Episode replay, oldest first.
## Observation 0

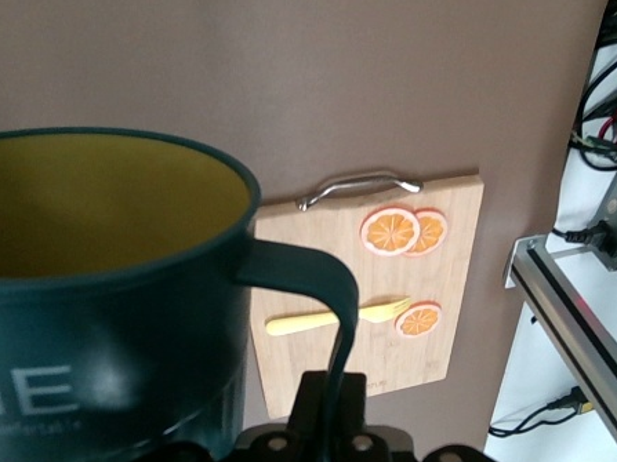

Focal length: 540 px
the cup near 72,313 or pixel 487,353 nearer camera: the cup near 72,313
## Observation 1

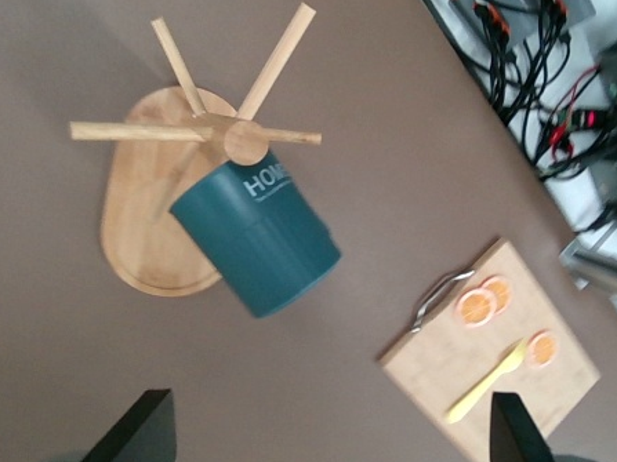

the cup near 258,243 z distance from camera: 346 millimeters
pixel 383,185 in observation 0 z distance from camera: 491 millimeters
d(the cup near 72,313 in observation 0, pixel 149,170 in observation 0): 71 millimeters
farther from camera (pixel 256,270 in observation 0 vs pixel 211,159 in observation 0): pixel 211,159 in observation 0
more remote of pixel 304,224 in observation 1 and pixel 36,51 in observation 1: pixel 36,51 in observation 1
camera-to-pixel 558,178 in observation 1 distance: 729 millimeters
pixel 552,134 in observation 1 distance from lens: 702 millimeters
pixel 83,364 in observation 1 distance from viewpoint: 586 millimeters
